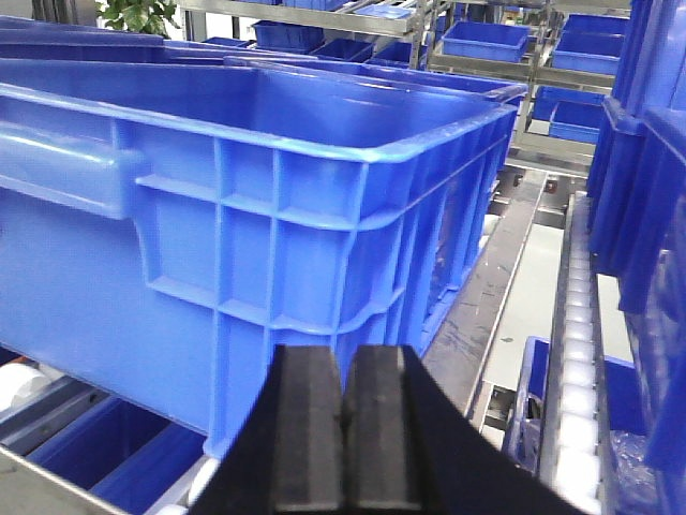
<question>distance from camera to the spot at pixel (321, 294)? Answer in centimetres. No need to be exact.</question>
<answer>Around 22 centimetres.</answer>
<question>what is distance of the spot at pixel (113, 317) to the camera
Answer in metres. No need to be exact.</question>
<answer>About 0.28 metres.</answer>
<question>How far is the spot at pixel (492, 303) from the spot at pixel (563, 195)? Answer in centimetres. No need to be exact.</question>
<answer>That's roughly 54 centimetres.</answer>
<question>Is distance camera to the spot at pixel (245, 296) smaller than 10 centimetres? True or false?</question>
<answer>false</answer>
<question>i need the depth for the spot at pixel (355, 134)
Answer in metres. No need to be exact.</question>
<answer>0.61 metres or so.</answer>
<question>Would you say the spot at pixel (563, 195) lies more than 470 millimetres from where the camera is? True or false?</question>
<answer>true</answer>
